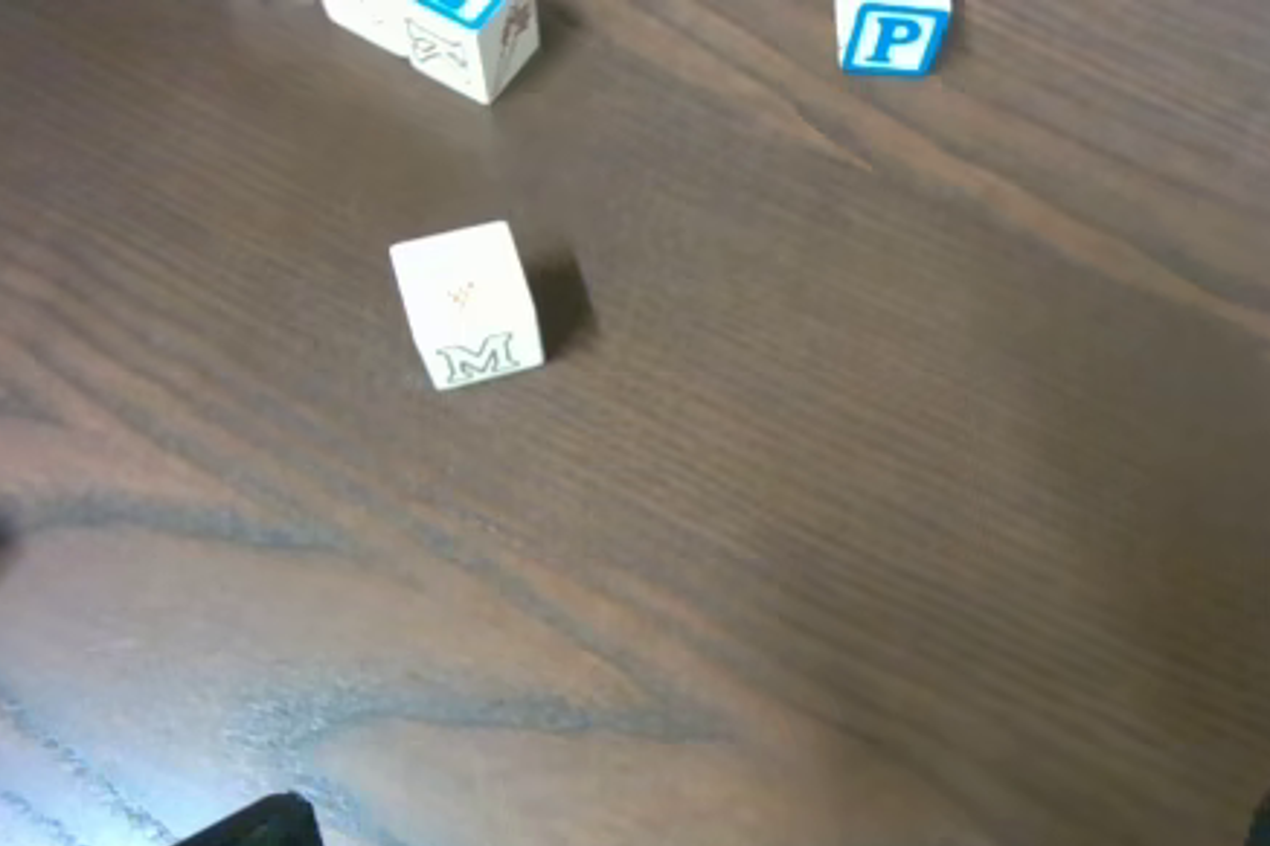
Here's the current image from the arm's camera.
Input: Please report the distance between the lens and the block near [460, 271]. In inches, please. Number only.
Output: 9.4
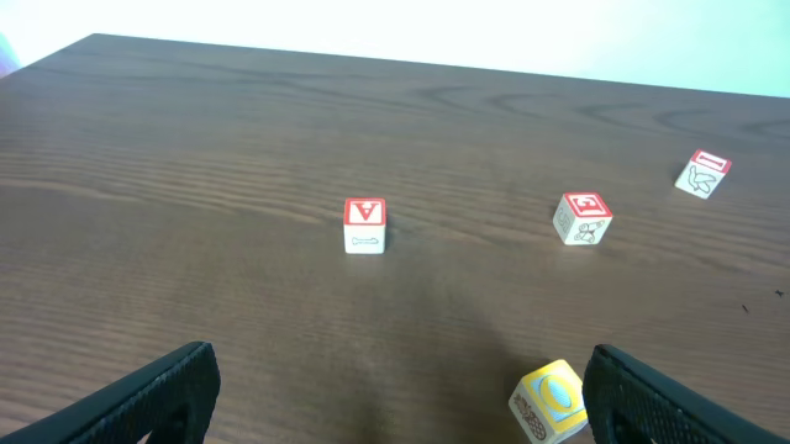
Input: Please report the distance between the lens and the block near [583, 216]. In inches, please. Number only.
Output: 12.1
